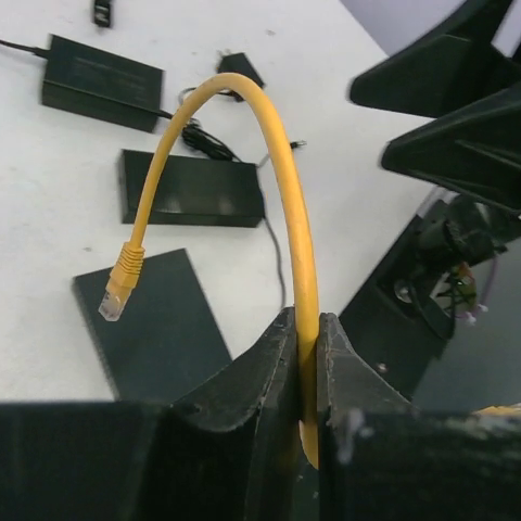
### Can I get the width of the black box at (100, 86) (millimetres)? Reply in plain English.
The width of the black box at (100, 86) is 64 millimetres.

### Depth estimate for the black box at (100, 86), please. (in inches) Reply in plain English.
The black box at (100, 86) is at a depth of 17.2 inches.

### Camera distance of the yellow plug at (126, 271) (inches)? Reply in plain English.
The yellow plug at (126, 271) is at a depth of 9.6 inches.

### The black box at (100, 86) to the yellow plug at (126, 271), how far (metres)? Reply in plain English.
Measured point to point, the black box at (100, 86) and the yellow plug at (126, 271) are 0.282 metres apart.

